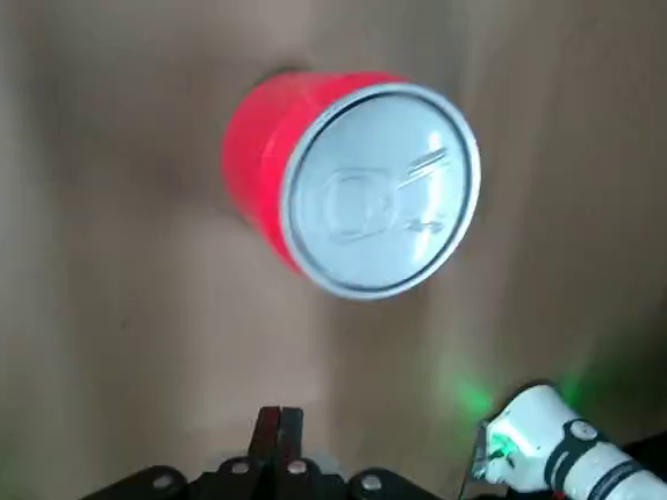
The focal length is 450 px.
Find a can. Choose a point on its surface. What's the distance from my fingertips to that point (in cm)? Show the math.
Where the fingertips would meet: at (282, 431), depth: about 15.6 cm
Can: at (352, 169), depth: about 33.1 cm
Forward = object depth - fingertip depth = 33.1 - 15.6 = 17.5 cm
Right of the fingertips: about 4.2 cm
Down from the fingertips: about -13.6 cm
Distance = sqrt(forward^2 + right^2 + down^2) = sqrt(17.5^2 + 4.2^2 + (-13.6)^2) = 22.6 cm
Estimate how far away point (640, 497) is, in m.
0.62
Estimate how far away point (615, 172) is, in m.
0.68
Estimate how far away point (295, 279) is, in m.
0.58
